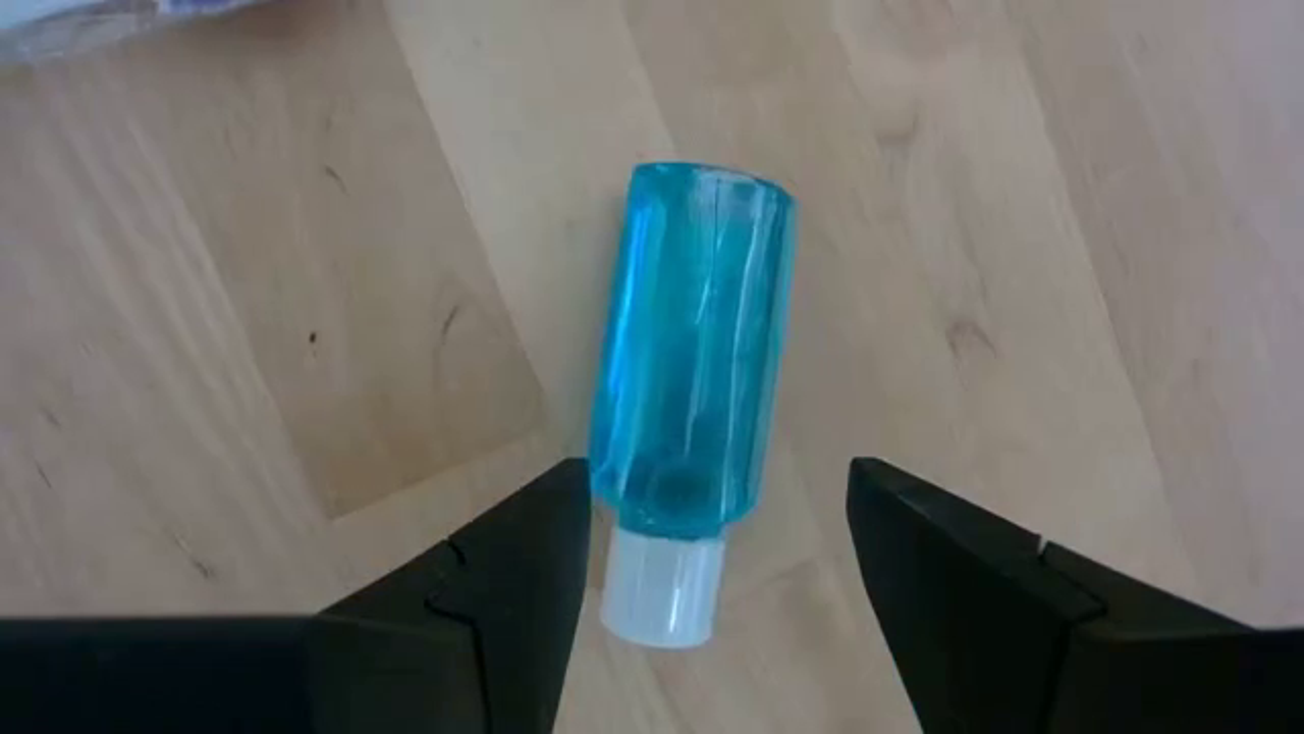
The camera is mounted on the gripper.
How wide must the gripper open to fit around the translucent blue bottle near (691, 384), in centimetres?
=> I'd estimate 3.3cm.
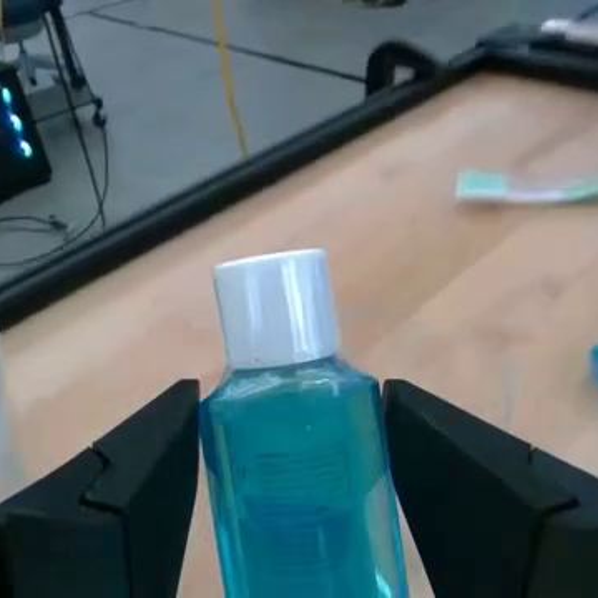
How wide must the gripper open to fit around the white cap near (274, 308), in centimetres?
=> I'd estimate 2.2cm.
